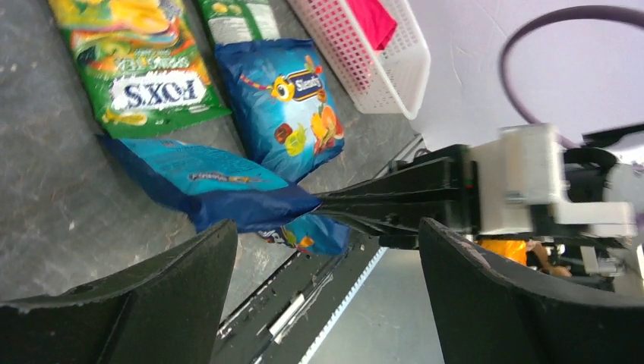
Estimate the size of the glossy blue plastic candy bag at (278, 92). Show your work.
Physical span ~ 18.6 cm
Endpoints: (263, 40), (304, 176)
Span in the image = sqrt((304 - 263)**2 + (176 - 40)**2) = 142 px
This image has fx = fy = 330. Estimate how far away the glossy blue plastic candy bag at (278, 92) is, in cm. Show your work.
Distance = focal length * physical span / span in the image = 330 * 18.6 / 142 = 43.2 cm
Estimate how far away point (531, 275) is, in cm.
8.2
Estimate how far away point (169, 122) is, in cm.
33.5
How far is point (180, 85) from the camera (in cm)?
34.1
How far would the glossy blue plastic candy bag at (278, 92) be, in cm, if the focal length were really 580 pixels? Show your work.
Distance = focal length * physical span / span in the image = 580 * 18.6 / 142 = 76.0 cm
